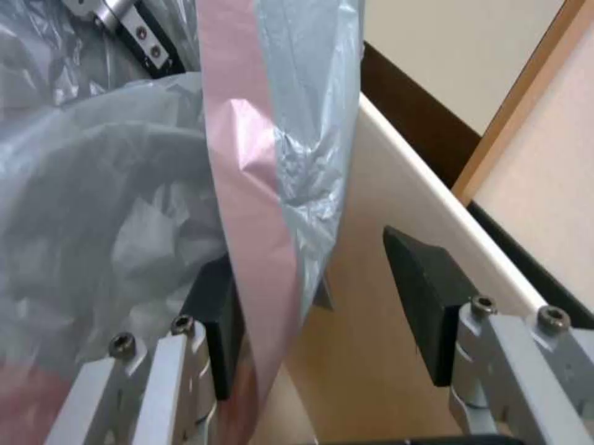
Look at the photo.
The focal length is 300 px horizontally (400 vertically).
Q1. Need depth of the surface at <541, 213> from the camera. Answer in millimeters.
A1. The range from the camera to the surface at <541, 213> is 595mm.

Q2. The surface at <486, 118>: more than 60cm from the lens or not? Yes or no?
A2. No.

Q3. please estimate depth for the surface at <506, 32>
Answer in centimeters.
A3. The surface at <506, 32> is at a depth of 30.3cm.

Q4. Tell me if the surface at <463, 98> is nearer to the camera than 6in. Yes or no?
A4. No.

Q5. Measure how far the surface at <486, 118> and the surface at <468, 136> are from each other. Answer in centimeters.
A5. In the real scene, the surface at <486, 118> and the surface at <468, 136> are separated by 2.3cm, point to point.

